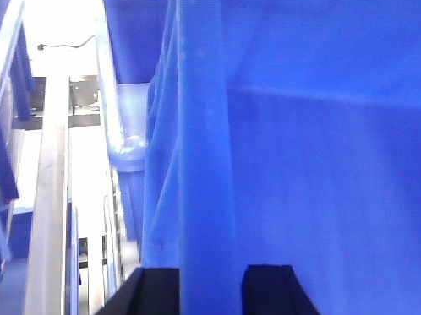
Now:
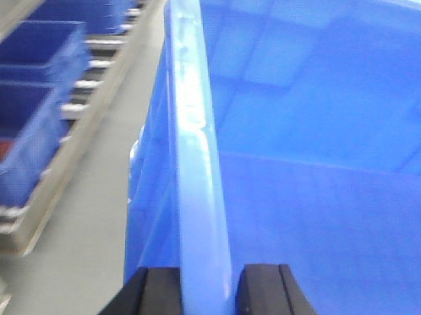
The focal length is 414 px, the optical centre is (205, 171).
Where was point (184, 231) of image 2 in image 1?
moved
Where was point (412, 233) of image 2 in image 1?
out of view
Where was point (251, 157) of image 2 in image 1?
[313, 269]
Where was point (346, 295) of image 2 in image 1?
out of view
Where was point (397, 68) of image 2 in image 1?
out of view
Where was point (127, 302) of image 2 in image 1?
on the gripper
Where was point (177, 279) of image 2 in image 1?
on the gripper
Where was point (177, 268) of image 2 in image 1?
on the gripper
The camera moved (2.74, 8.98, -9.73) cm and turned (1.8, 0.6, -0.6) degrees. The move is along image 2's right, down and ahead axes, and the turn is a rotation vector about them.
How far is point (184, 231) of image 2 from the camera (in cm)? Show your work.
Same point in image 1: it moved, so can't triangulate
Depth by eye ≈ 10.4 cm
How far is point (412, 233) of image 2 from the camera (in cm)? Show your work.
Same point in image 1: out of view, so can't triangulate
Depth by eye ≈ 37.9 cm
